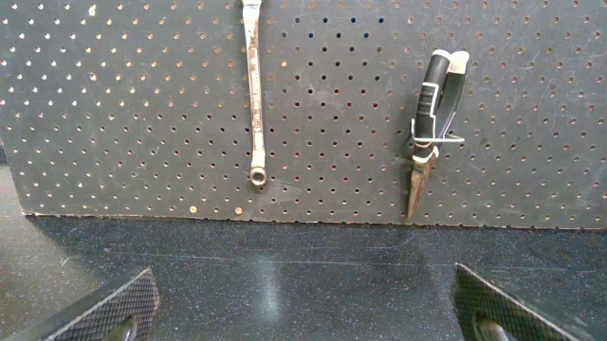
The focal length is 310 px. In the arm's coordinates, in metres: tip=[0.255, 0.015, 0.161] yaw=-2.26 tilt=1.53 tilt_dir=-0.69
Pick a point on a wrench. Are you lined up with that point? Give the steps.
Wrench: pixel (258, 142)
Going straight down, the gripper lands: below the image
Error right in the image ≈ -0.054 m
Error up in the image ≈ 0.224 m
Image right, in the arm's axes = (cos(yaw), sin(yaw)) = (cos(-2.26), sin(-2.26)) = (-0.636, -0.772)
Image up, in the arm's axes = (-sin(yaw), cos(yaw)) = (0.772, -0.636)
Move = error right × image right + error up × image up = -0.054 × (-0.636, -0.772) + 0.224 × (0.772, -0.636) = (0.207, -0.101) m
Target = tip + move = (0.255, 0.015) + (0.207, -0.101) = (0.462, -0.086) m
Length of the move = √(0.207² + (-0.101)²) = 0.230 m
Lined up (within 0.02 m)? 0.230 ≥ 0.02, so no
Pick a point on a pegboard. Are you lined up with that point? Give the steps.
Pegboard: pixel (125, 83)
Going straight down, the gripper lands: below the image
Error right in the image ≈ -0.192 m
Error up in the image ≈ 0.238 m
Image right, in the arm's axes = (cos(yaw), sin(yaw)) = (cos(-2.26), sin(-2.26)) = (-0.636, -0.772)
Image up, in the arm's axes = (-sin(yaw), cos(yaw)) = (0.772, -0.636)
Move = error right × image right + error up × image up = -0.192 × (-0.636, -0.772) + 0.238 × (0.772, -0.636) = (0.306, -0.003) m
Target = tip + move = (0.255, 0.015) + (0.306, -0.003) = (0.561, 0.012) m
Length of the move = √(0.306² + (-0.003)²) = 0.306 m
Lined up (within 0.02 m)? 0.306 ≥ 0.02, so no
